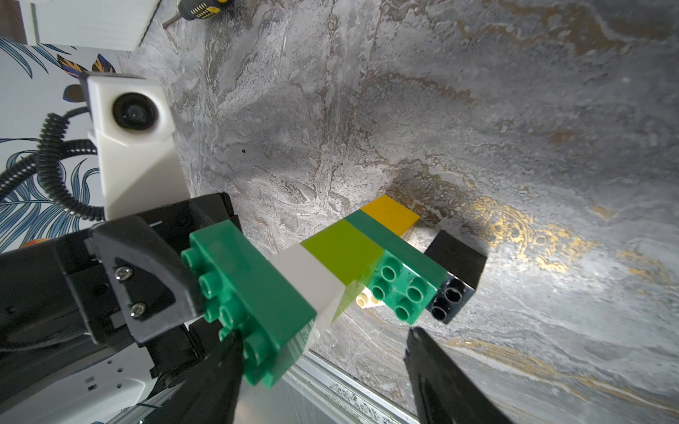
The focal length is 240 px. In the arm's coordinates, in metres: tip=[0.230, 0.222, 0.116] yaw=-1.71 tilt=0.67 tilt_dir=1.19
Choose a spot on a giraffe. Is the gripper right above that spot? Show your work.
Giraffe: pixel (345, 249)
Where the gripper would land: (386, 280)
Gap right in the picture: about -0.017 m
Gap up in the picture: about 0.020 m
Picture right, in the arm's axes = (cos(yaw), sin(yaw)) = (cos(-1.71), sin(-1.71)) = (-0.139, -0.990)
Picture up, in the arm's axes = (-sin(yaw), cos(yaw)) = (0.990, -0.139)
Move = gap right * picture right + gap up * picture up = -0.017 * (-0.139, -0.990) + 0.020 * (0.990, -0.139) = (0.022, 0.014) m
New position = tip + move = (0.230, 0.222) + (0.022, 0.014) = (0.252, 0.236) m
Distance to move = sqrt(0.022^2 + 0.014^2) = 0.026 m
Lined up (within 0.02 m)? 0.026 >= 0.02, so no
